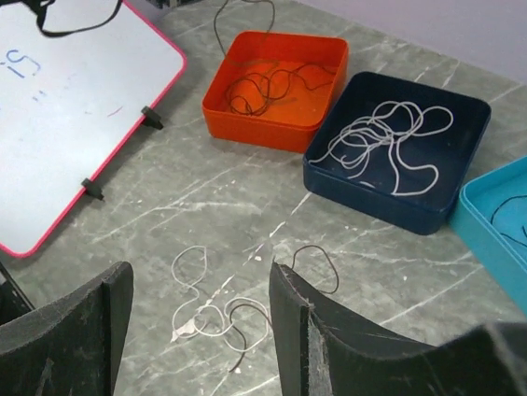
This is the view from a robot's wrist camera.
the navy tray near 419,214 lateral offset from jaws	0.241 m to the right
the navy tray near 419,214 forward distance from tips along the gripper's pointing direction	0.228 m
